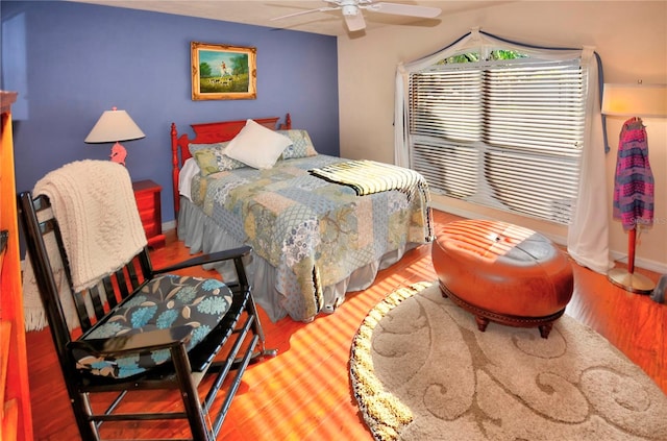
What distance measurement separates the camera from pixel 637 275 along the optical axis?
2.92 m

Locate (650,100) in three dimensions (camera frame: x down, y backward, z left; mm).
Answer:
(-742, -2395, -1964)

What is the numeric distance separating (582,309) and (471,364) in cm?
108

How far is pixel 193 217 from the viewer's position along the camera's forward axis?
12.1ft

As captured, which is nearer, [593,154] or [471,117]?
[593,154]

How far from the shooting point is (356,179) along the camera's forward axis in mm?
3127

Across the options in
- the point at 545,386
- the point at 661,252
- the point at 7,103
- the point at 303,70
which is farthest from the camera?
the point at 303,70

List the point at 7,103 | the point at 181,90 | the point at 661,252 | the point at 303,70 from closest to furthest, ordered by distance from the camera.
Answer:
the point at 7,103 < the point at 661,252 < the point at 181,90 < the point at 303,70

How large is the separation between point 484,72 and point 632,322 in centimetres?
263

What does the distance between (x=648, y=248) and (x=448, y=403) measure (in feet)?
8.09

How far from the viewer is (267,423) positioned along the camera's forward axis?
1.75 m

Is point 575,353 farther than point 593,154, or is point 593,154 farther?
point 593,154

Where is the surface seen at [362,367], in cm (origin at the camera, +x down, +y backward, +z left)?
(78, -206, -15)

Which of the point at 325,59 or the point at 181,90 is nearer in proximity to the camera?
the point at 181,90

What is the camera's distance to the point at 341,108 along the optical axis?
5559 millimetres

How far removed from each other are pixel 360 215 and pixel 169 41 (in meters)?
2.69

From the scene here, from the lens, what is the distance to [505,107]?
12.5 feet

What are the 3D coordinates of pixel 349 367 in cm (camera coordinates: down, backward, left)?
(79, -209, -9)

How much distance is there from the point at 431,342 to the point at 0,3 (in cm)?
395

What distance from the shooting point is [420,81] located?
4.55 m

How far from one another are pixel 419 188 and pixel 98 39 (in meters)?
3.10

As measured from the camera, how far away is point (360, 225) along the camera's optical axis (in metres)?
2.81

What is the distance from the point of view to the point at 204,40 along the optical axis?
4.04 m
